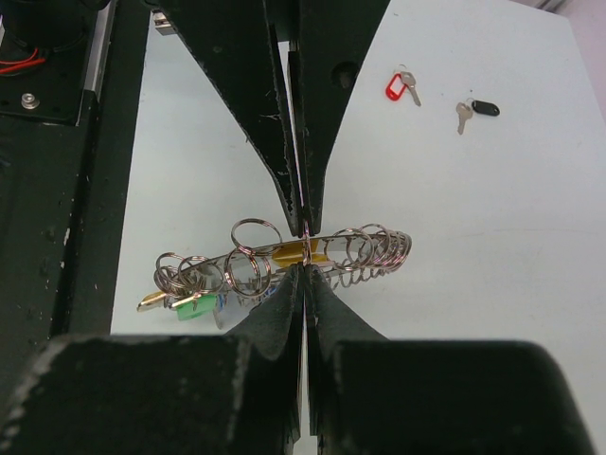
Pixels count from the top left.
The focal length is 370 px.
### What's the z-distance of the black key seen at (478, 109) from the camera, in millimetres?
519

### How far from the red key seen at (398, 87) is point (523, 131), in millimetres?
207

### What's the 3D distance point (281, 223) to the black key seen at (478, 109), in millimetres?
343

